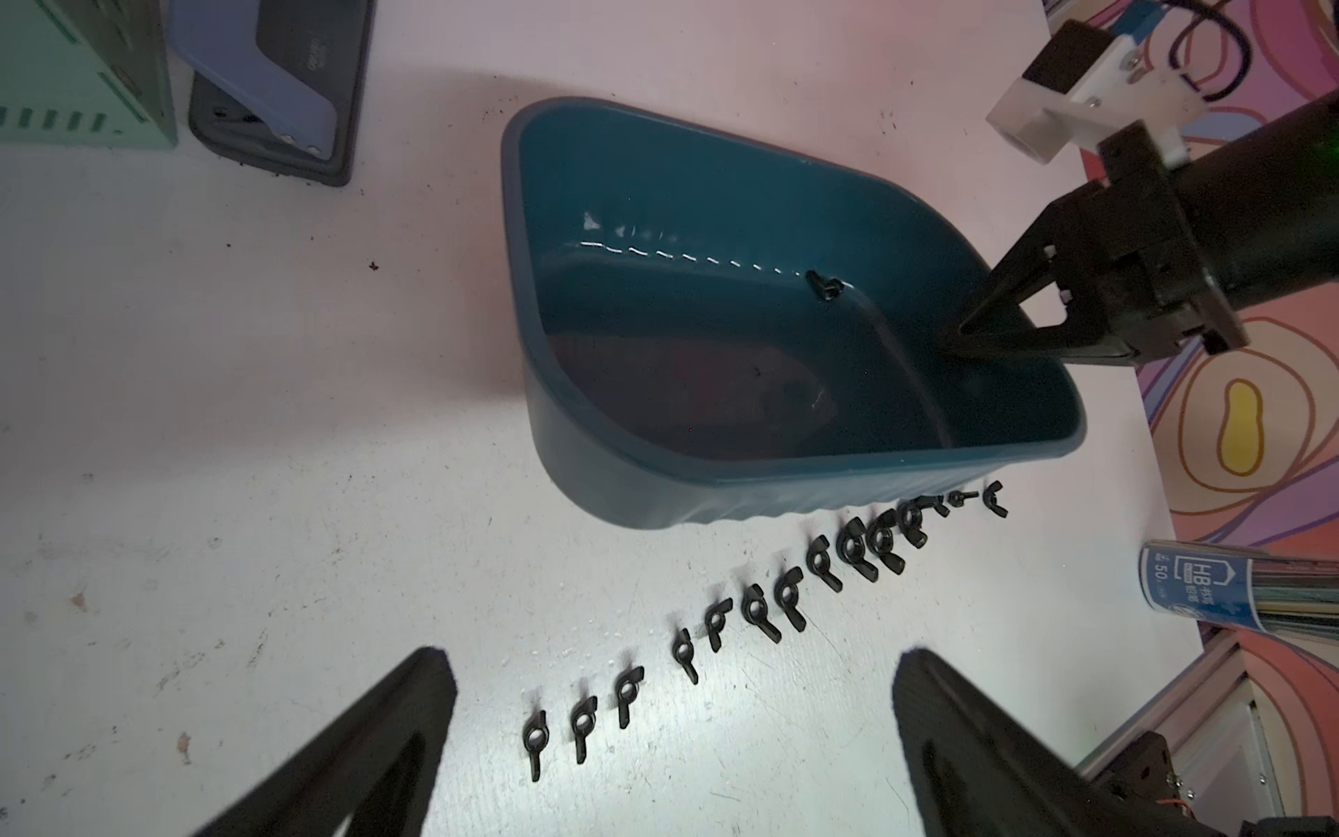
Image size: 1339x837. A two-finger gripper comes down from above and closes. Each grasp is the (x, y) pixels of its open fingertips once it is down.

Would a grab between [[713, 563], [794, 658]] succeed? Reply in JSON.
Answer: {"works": false, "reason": "blocked"}

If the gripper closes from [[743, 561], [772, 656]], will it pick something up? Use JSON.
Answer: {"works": true}

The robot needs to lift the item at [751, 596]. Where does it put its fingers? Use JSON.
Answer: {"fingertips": [[740, 559], [771, 661]]}

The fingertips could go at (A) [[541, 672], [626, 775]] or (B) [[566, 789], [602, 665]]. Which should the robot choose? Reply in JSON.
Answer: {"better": "B", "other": "slips"}

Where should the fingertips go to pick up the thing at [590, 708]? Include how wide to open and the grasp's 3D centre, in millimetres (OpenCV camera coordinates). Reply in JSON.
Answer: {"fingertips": [[565, 808], [603, 647]], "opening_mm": 67, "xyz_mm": [-42, 144, 230]}

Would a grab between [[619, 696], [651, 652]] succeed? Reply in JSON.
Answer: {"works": false, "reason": "slips"}

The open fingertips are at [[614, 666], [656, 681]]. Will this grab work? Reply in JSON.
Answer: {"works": true}

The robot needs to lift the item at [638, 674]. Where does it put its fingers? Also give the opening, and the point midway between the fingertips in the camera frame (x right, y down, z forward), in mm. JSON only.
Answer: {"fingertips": [[615, 737], [642, 646]], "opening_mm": 41, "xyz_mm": [-22, 134, 241]}

